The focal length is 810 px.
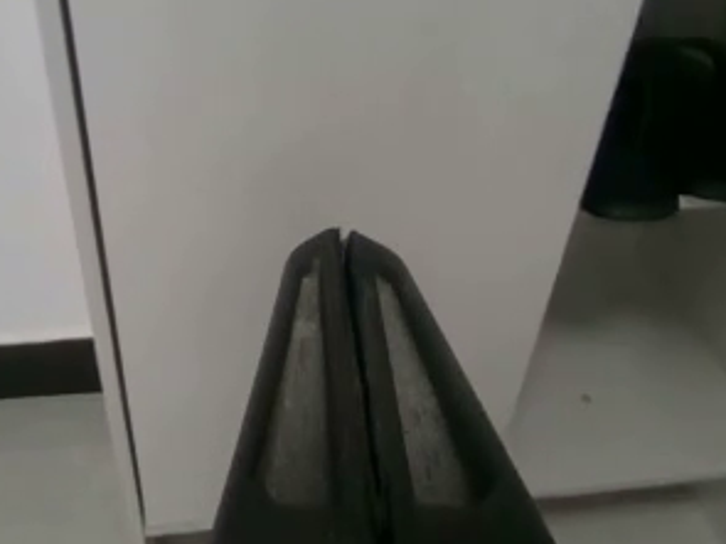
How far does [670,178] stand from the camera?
52.6 centimetres

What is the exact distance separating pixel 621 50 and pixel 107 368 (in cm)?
28.6

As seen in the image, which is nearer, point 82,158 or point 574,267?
point 82,158

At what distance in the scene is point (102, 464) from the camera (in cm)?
72.4

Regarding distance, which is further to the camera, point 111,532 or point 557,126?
point 111,532

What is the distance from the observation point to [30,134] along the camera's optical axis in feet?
2.01

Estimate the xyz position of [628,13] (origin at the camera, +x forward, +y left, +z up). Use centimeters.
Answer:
(35.5, -11.0, 10.9)

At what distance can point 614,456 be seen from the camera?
0.63 m

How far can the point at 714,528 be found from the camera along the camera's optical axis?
0.74 meters

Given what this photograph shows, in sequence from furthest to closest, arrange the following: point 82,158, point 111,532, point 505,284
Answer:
point 111,532 → point 505,284 → point 82,158

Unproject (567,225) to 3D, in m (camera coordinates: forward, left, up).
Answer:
(0.425, -0.102, 0.024)

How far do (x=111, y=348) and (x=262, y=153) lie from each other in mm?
129

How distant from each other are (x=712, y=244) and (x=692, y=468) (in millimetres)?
199

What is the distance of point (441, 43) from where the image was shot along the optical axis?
34.1cm

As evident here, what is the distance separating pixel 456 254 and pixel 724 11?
0.41m

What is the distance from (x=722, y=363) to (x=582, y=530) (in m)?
0.19

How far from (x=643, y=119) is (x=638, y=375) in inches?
9.22

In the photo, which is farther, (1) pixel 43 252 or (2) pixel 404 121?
(1) pixel 43 252

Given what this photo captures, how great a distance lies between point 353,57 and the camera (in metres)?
0.33

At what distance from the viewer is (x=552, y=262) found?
0.44 meters

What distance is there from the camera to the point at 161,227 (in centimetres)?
35.8

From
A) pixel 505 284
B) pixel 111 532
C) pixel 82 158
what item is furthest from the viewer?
pixel 111 532

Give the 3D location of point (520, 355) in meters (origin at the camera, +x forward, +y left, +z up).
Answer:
(0.480, -0.089, -0.049)
